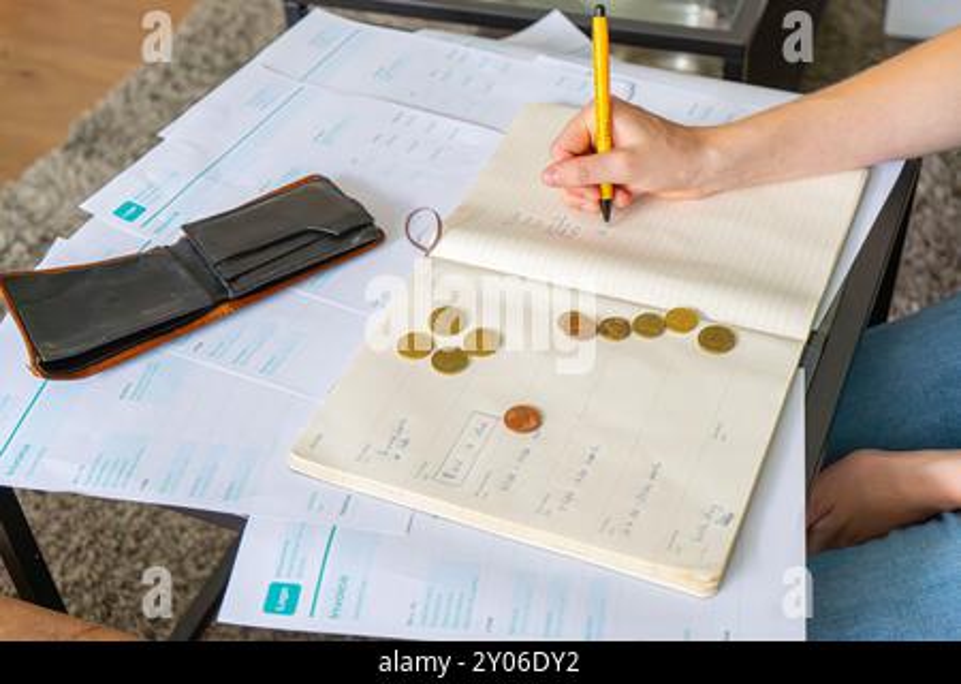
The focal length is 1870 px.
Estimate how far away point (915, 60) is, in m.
1.016
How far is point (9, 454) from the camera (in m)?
0.914
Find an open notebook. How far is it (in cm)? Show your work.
Location: (594, 396)
Edge pixels: (295, 469), (842, 242)
Apparent size = √((842 - 295)² + (469 - 242)²) = 592 px
Physical size ≈ 29.0 cm
Distance from the camera = focal length · physical size / apparent size = 1870 · 29.0 / 592 = 91.6 cm
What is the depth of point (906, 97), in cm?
101.6
